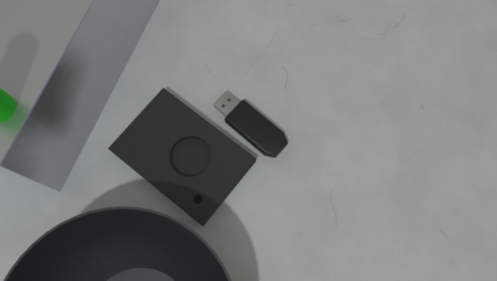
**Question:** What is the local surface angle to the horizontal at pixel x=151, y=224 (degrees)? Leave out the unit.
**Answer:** 65

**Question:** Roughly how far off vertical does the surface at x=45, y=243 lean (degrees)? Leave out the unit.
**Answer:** 7

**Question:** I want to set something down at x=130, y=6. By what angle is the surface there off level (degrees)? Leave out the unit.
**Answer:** 90

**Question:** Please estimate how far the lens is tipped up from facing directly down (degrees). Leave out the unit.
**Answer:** 17

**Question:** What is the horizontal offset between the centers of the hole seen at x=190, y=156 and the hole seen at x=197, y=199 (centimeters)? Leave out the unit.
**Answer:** 3

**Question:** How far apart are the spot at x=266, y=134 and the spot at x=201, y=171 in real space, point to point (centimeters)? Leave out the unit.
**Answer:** 5

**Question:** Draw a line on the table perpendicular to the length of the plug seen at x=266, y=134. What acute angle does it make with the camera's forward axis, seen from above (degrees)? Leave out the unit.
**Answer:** 42

